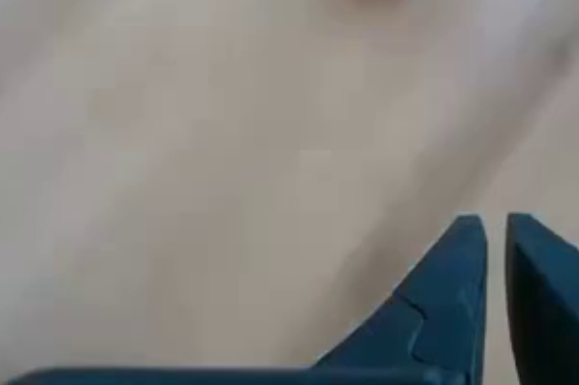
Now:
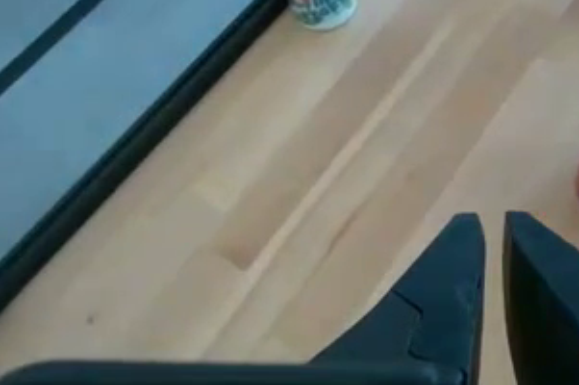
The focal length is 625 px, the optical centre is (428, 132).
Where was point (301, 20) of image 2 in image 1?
out of view
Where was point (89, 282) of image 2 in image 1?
out of view
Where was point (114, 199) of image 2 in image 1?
out of view
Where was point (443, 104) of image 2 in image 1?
out of view
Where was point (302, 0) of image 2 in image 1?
out of view
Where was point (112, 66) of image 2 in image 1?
out of view
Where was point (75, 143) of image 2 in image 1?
out of view
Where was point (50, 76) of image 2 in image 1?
out of view
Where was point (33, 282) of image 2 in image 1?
out of view
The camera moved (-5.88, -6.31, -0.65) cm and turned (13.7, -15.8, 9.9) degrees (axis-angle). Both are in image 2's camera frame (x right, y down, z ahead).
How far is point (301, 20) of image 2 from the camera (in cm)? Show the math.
Same point in image 1: out of view, so can't triangulate
Estimated depth ≈ 59.9 cm
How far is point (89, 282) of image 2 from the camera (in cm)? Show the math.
Same point in image 1: out of view, so can't triangulate
Estimated depth ≈ 48.8 cm
